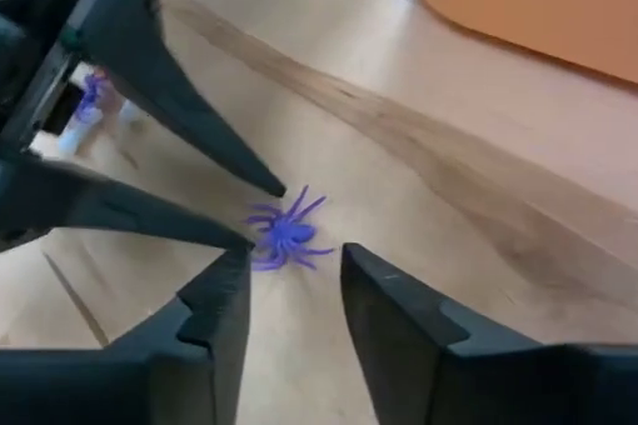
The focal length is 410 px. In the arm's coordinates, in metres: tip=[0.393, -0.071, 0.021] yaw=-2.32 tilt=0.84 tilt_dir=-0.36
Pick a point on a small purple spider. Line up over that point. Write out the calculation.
Small purple spider: at (289, 233)
Where the gripper would land: (328, 283)
Offset right in the picture ≈ -0.012 m
Offset up in the picture ≈ 0.019 m
Picture right, in the arm's axes = (cos(yaw), sin(yaw)) = (cos(-2.32), sin(-2.32)) = (-0.681, -0.732)
Picture up, in the arm's axes = (-sin(yaw), cos(yaw)) = (0.732, -0.681)
Move = offset right × picture right + offset up × picture up = -0.012 × (-0.681, -0.732) + 0.019 × (0.732, -0.681) = (0.022, -0.004) m
Goal = tip + move = (0.393, -0.071) + (0.022, -0.004) = (0.415, -0.075) m
Length of the move = √(0.022² + (-0.004)²) = 0.022 m
Lined up already (within 0.02 m)? 0.022 ≥ 0.02, so no
